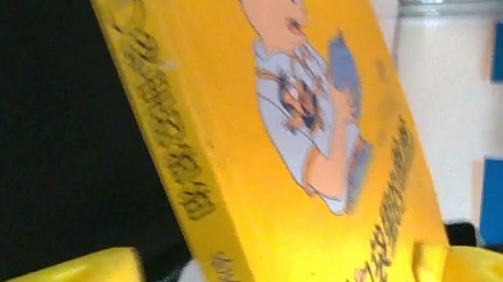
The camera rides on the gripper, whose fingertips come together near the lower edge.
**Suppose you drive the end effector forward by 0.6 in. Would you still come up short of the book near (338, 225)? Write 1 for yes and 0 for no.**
1

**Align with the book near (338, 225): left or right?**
right

